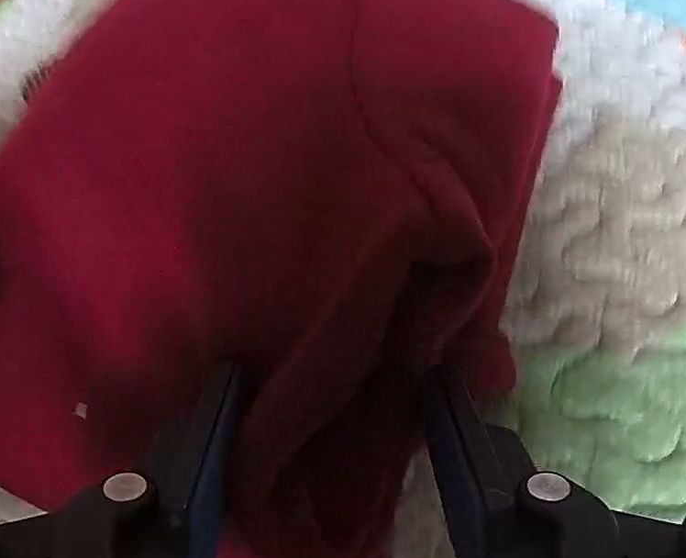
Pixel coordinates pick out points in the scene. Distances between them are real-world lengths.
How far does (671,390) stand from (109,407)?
15.0cm

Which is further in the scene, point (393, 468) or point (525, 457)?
point (393, 468)

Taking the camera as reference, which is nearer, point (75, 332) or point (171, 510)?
point (171, 510)

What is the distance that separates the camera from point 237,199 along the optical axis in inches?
5.63

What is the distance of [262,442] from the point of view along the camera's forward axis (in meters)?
0.107

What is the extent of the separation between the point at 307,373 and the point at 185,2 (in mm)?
158

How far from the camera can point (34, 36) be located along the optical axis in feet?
1.186

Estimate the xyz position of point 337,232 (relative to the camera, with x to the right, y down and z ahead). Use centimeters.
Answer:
(-0.1, -1.1, 13.2)

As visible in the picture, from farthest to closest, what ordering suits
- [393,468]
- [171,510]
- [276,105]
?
[276,105] → [393,468] → [171,510]

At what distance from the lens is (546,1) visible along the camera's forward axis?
0.262 meters

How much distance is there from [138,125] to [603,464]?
164 mm

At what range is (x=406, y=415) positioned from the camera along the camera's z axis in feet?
0.392

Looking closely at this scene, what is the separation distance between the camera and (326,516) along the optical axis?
11.3 cm

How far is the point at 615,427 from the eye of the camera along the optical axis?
0.453 feet

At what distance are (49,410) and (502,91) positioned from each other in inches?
5.97

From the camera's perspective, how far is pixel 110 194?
148 millimetres

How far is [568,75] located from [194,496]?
8.84 inches

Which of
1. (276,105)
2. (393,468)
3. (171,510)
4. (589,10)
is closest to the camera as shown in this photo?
(171,510)

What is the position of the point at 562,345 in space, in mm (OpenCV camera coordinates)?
(64, 20, 156)

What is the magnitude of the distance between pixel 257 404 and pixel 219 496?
0.023 metres

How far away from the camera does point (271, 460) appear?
10.7 centimetres

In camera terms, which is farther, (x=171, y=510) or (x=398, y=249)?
(x=398, y=249)

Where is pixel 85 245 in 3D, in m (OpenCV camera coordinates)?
(-0.069, -0.008, 0.142)
